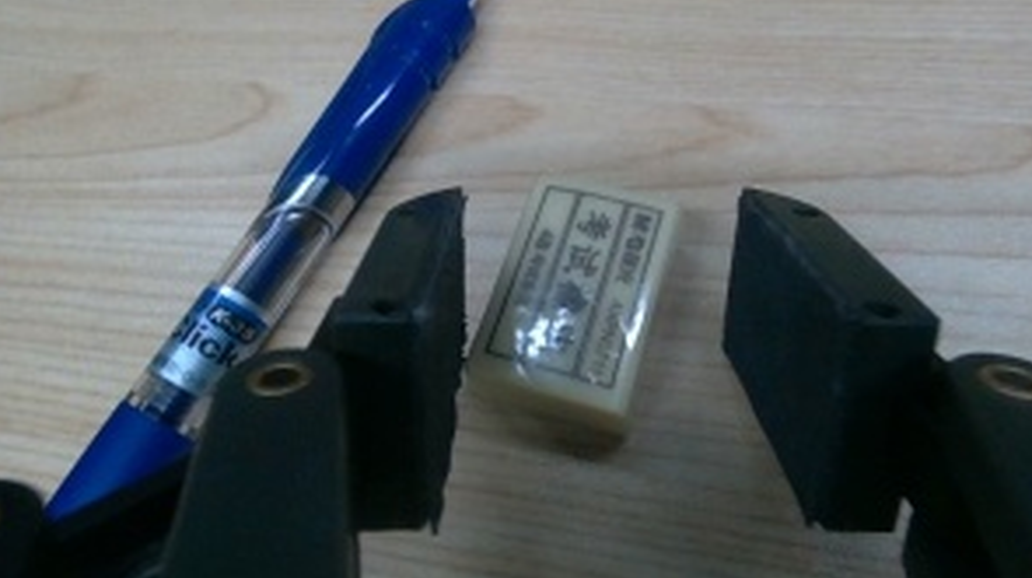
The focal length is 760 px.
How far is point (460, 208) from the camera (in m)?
0.101
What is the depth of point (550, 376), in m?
0.098
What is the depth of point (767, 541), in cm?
9.7
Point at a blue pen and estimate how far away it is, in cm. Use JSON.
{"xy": [425, 36], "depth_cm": 13.5}
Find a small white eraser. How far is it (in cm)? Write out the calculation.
Position in the image: (564, 331)
Opposite edges: (543, 414), (600, 187)
Size in pixels = √((600 - 543)² + (414 - 187)²) = 234 px
Physical size ≈ 3.3 cm
Depth = focal length × physical size / size in pixels = 760 × 3.3 / 234 = 10.7 cm
